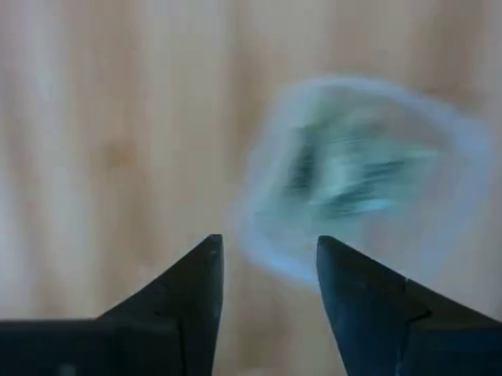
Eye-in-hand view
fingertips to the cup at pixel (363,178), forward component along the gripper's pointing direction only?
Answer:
8.5 centimeters.
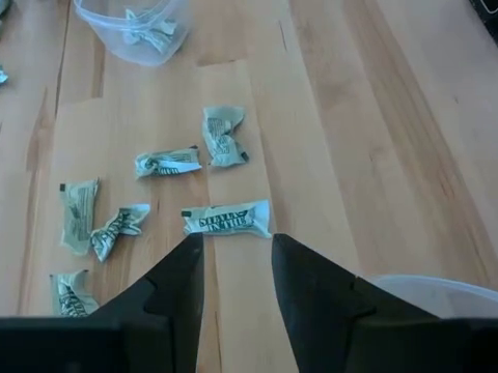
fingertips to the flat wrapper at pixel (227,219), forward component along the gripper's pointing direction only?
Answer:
11.3 centimeters.
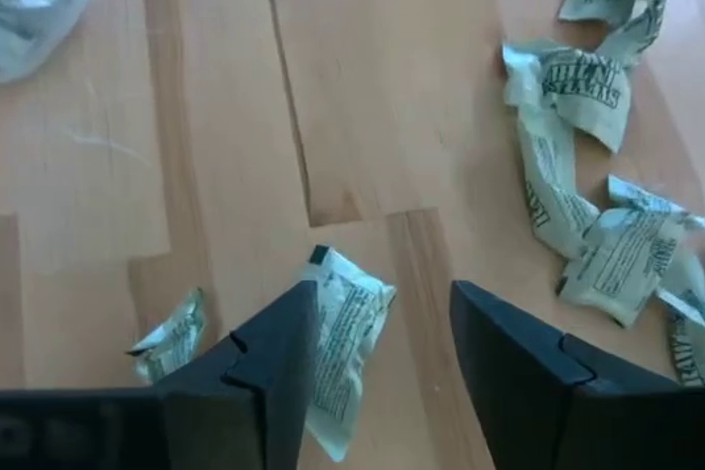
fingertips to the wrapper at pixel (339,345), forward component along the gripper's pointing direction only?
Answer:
0.7 centimeters.
